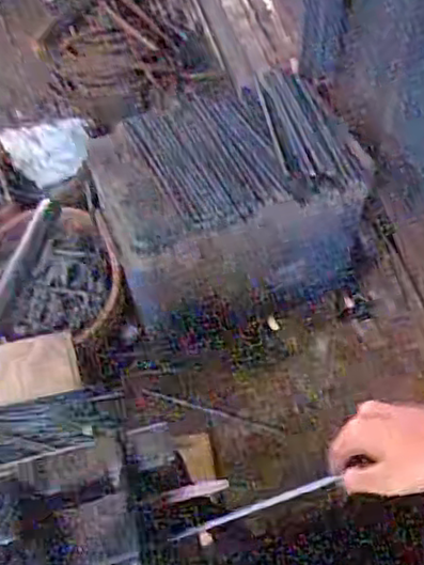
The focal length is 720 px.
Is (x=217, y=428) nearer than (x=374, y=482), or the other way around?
(x=374, y=482)

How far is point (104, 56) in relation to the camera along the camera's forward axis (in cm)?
208.4

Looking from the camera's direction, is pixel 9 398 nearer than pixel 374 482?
No

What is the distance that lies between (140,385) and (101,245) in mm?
295

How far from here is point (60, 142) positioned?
69.13 inches

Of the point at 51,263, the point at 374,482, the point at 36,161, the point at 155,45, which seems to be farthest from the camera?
the point at 155,45

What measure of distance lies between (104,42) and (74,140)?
476mm

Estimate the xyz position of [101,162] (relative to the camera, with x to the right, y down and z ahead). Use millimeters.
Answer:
(-218, -237, 1422)

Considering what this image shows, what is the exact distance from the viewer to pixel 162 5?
2304 mm

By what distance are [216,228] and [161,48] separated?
3.169 ft

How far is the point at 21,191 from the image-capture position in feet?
5.48

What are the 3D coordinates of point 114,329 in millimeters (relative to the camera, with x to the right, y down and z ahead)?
(-197, 95, 1446)

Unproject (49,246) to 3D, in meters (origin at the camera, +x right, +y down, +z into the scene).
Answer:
(-0.337, -0.075, 1.483)

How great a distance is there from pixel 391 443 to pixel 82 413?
38.19 inches

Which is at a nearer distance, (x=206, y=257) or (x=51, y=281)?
(x=206, y=257)

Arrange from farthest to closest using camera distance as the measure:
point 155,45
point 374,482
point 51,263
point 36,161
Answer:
point 155,45 > point 36,161 > point 51,263 > point 374,482

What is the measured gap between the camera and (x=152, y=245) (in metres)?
1.32

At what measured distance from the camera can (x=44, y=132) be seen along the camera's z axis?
1763 millimetres

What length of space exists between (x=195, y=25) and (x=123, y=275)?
1.35m

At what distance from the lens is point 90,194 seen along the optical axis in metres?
1.53

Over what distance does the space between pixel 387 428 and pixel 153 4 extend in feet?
6.38

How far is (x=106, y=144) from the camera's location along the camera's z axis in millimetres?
1441

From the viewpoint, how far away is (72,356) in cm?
138.2
